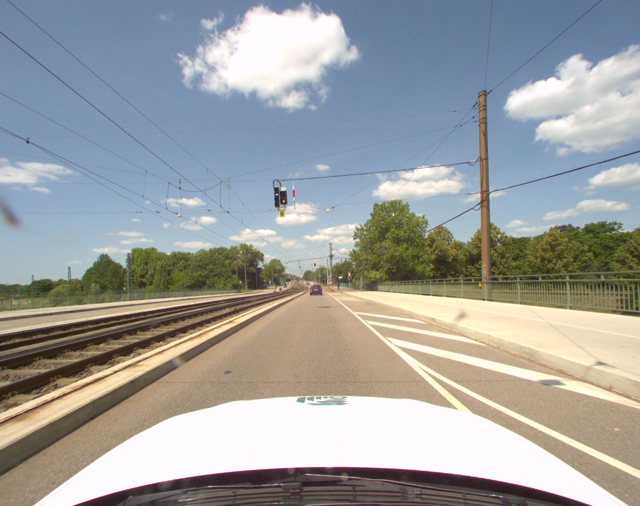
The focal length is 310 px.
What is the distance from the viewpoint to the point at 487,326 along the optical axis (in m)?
7.98

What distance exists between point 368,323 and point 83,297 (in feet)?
92.5

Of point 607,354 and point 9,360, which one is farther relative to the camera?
point 9,360

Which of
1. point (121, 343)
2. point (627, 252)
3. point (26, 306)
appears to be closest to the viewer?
point (121, 343)

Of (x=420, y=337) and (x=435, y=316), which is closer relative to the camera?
(x=420, y=337)

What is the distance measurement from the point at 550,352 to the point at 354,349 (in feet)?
11.6

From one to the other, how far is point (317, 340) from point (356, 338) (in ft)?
3.44

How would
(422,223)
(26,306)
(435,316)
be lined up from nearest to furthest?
(435,316), (26,306), (422,223)

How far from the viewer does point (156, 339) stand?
739 cm

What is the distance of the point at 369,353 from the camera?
6.38 metres

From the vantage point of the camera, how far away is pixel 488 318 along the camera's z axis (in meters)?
9.41

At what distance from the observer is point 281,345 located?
724cm

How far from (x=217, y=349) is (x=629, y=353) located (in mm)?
7611

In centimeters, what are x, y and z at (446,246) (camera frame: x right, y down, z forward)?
(2344, -114, 5813)

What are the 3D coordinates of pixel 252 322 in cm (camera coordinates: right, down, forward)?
(-260, 264, 1175)

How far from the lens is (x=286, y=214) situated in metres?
17.6

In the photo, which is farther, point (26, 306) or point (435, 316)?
point (26, 306)

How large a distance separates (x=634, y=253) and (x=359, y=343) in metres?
36.6

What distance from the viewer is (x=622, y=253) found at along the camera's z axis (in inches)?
1210

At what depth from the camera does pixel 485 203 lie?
17.1 m

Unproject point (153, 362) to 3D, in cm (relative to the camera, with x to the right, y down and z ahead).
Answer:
(-280, 182, 507)

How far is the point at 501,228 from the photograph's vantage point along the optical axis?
5426cm

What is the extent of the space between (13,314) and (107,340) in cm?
1683
